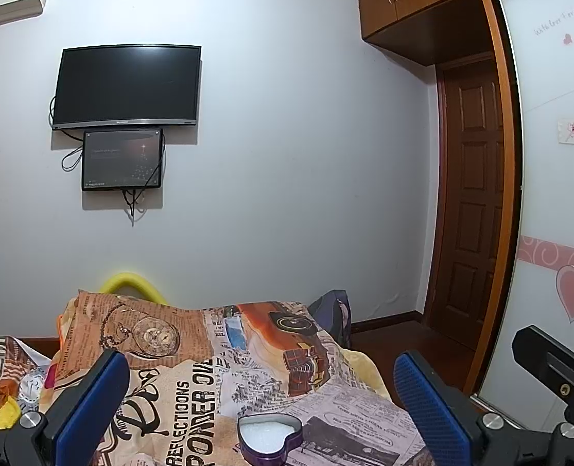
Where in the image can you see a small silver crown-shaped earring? No small silver crown-shaped earring in view, so I can't say.
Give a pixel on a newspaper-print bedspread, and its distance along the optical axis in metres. (184, 395), 0.49 meters
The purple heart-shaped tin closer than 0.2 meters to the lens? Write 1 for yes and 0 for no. 0
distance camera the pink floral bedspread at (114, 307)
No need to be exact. I don't see a pink floral bedspread.
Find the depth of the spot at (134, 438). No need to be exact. About 0.35 meters.
